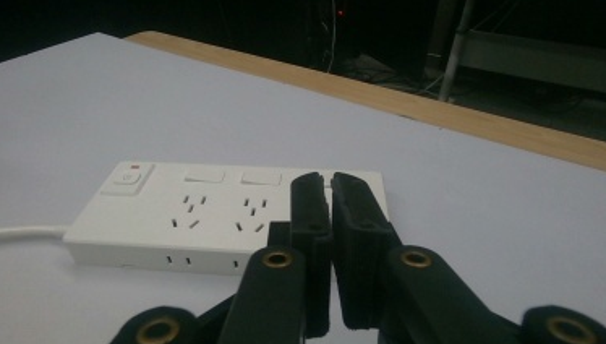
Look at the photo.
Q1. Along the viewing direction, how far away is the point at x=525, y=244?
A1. 25.8 centimetres

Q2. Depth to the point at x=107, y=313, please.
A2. 20.5 centimetres

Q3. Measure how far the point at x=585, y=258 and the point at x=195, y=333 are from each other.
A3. 29.2 centimetres

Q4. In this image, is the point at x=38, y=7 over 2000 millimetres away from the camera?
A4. no

